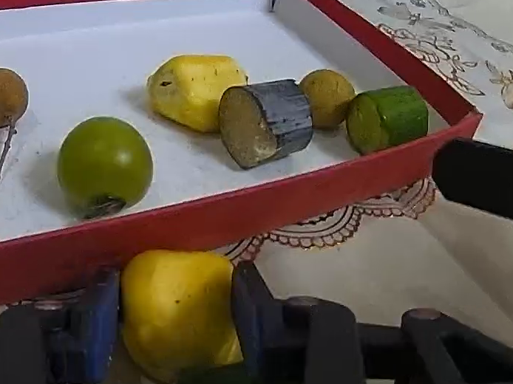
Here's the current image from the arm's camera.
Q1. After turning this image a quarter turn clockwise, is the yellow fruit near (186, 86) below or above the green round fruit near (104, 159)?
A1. Below.

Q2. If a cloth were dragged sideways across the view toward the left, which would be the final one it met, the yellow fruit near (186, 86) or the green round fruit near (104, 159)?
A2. The green round fruit.

